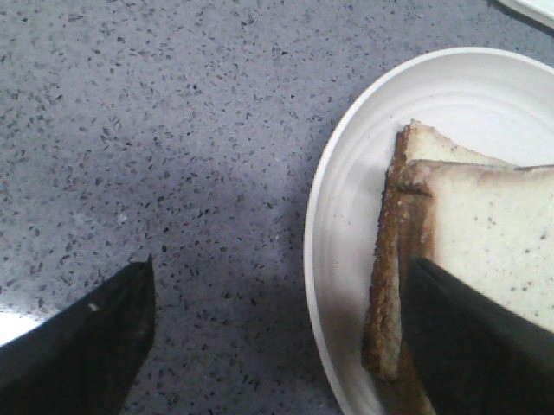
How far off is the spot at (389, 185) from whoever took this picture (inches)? Approximately 7.4 inches
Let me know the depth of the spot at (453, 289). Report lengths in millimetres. Approximately 89 millimetres
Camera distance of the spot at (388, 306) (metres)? Approximately 0.166 metres
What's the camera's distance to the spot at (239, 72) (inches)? Approximately 7.4 inches
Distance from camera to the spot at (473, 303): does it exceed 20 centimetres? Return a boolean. False
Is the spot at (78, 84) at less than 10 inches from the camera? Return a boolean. True
